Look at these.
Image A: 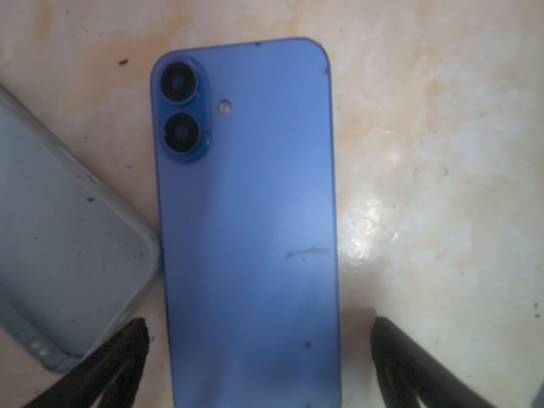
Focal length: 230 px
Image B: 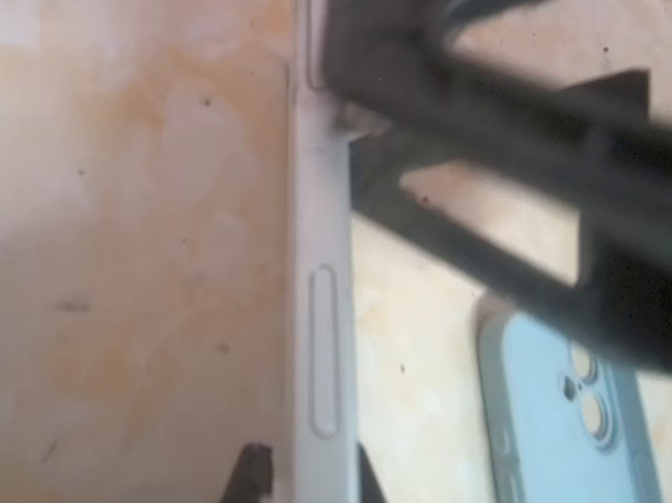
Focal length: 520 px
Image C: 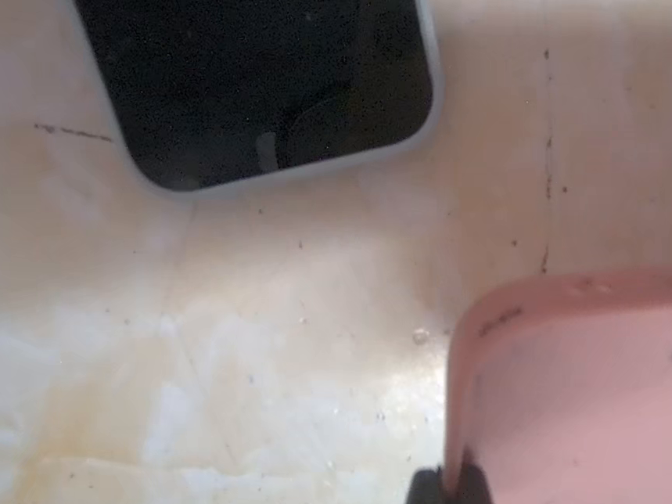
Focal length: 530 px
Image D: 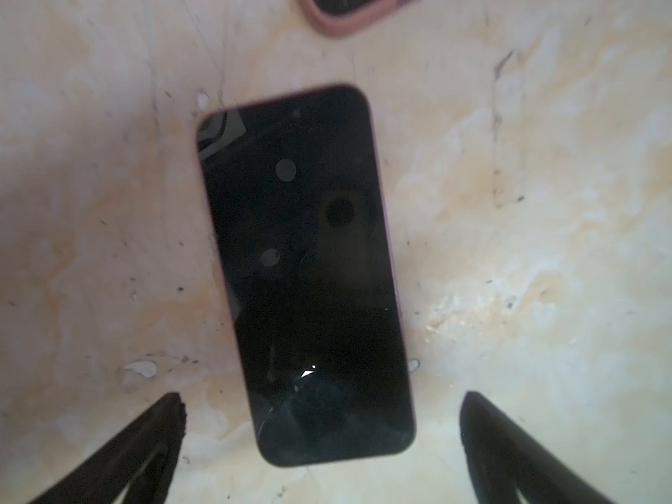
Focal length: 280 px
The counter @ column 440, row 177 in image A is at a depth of 95 mm.
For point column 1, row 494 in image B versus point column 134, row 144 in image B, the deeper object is point column 134, row 144 in image B.
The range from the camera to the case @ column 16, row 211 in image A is 98 mm.
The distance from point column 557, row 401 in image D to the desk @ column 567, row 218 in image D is 75 mm.
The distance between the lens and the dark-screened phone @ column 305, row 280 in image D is 125 mm.
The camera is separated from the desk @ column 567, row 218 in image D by 123 mm.
